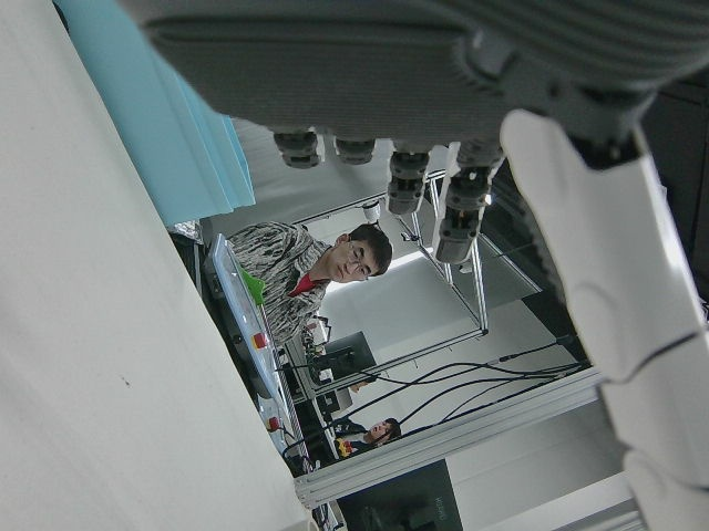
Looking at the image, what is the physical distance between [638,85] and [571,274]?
0.029 m

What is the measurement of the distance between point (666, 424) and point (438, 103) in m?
0.062

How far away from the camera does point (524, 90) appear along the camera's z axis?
7.5cm

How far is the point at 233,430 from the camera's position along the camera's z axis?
0.660 m

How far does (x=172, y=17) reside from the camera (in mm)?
72

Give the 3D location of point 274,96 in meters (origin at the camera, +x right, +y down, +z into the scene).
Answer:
(-0.014, -0.028, 0.085)

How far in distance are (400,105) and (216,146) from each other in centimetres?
59.4

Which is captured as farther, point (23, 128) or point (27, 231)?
point (23, 128)

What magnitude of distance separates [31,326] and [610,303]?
319mm

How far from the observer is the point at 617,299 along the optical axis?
0.076 m

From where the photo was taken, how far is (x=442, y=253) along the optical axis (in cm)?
22.5

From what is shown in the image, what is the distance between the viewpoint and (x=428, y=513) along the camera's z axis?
1.447m

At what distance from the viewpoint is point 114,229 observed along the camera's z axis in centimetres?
48.5

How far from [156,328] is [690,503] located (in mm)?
496

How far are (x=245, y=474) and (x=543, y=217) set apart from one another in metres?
0.650

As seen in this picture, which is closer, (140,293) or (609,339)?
(609,339)

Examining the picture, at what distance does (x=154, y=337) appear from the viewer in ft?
1.610

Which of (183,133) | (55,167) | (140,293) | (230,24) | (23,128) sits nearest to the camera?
(230,24)

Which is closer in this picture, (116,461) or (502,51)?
(502,51)

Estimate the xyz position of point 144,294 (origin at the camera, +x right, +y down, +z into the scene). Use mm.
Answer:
(-208, 31, 504)

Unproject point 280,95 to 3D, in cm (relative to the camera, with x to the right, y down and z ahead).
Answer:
(-1.3, -2.8, 8.5)

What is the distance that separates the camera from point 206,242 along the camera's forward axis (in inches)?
38.81

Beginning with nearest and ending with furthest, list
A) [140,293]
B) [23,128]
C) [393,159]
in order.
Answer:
[393,159], [23,128], [140,293]
